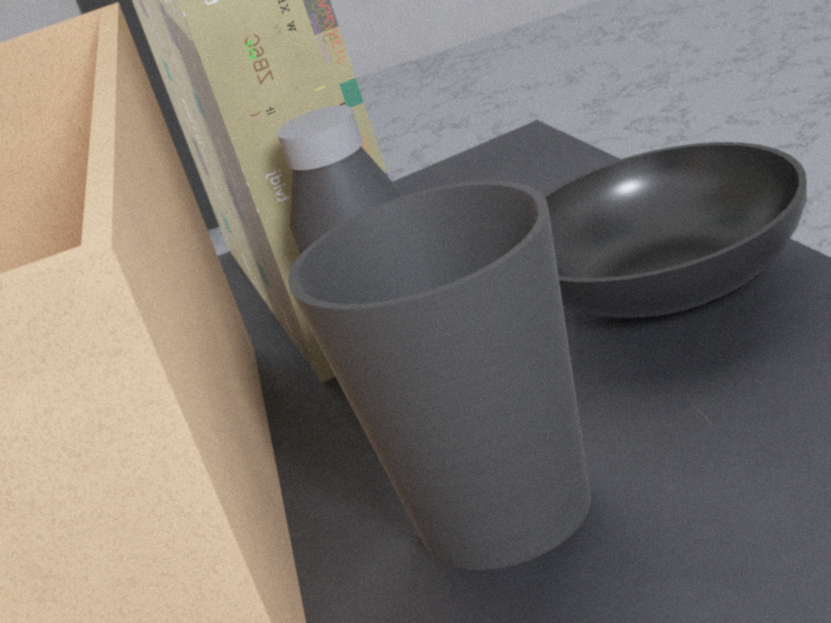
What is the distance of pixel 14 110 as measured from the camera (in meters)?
0.630

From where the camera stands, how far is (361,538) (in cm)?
52.9

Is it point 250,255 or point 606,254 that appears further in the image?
point 250,255

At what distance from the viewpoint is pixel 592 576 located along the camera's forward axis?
471mm

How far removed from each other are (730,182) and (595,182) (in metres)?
0.060

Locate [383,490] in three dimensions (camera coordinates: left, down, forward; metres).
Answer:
(0.012, 0.066, 0.553)

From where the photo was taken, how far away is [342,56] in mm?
600

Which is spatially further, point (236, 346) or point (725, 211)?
point (725, 211)

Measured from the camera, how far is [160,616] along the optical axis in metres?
0.396

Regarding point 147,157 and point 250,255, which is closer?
point 147,157

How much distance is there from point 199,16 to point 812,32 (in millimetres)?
3022

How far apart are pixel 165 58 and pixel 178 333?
12.68 inches

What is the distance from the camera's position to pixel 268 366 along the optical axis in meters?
0.677

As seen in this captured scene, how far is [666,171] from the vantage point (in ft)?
2.208

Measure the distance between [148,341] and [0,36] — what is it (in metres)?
3.889

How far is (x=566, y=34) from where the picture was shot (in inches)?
155.10

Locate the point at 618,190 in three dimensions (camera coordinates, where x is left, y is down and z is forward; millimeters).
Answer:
(-92, -55, 676)
